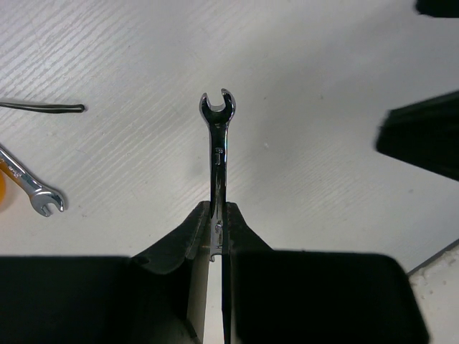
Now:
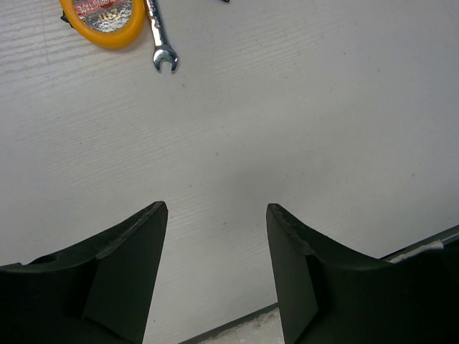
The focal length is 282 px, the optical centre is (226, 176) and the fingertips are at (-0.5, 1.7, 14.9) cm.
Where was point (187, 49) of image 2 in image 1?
[65, 176]
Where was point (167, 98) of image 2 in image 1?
[74, 234]
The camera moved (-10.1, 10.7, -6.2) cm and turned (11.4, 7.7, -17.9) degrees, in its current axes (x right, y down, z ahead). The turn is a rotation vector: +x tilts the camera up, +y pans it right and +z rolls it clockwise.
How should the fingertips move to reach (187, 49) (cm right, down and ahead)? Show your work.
Same point in image 1: (65, 176)
Lens distortion: small
Corrected for the turn = (65, 176) rotated by (-11.4, -7.7, 17.9) degrees = (10, 173)
Shift in x = 10 - 187 = -177 px
Pixels from centre = 10 - 226 = -216 px
Depth = (focal length × move right - pixels from centre × move ahead) / shift = (282 × (-10.1) - (-216) × (-6.2)) / (-177) = (-2848.2 - 1339.2) / (-177) = -4187.4 / (-177) = 23.7 cm
Right of the camera = (x - centre x) × depth / focal length = (187 - 226) × 23.7 / 282 = -3.3 cm
Down from the camera = (y - centre y) × depth / focal length = (49 - 176) × 23.7 / 282 = -10.7 cm
From the fingertips = (right, down, depth) - fingertips = (-3.3, -10.7, 23.7) - (-0.5, 1.7, 14.9) = (-2.8, -12.4, 8.8) cm
Between the fingers? no
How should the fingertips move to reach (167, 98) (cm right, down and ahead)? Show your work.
Same point in image 1: (74, 234)
Lens distortion: small
Corrected for the turn = (74, 234) rotated by (-11.4, -7.7, 17.9) degrees = (-10, 239)
Shift in x = -10 - 167 = -177 px
Pixels from centre = -10 - 226 = -236 px
Depth = (focal length × move right - pixels from centre × move ahead) / shift = (282 × (-10.1) - (-236) × (-6.2)) / (-177) = (-2848.2 - 1463.2) / (-177) = -4311.4 / (-177) = 24.4 cm
Right of the camera = (x - centre x) × depth / focal length = (167 - 226) × 24.4 / 282 = -5.1 cm
Down from the camera = (y - centre y) × depth / focal length = (98 - 176) × 24.4 / 282 = -6.7 cm
From the fingertips = (right, down, depth) - fingertips = (-5.1, -6.7, 24.4) - (-0.5, 1.7, 14.9) = (-4.6, -8.4, 9.5) cm
Between the fingers? no
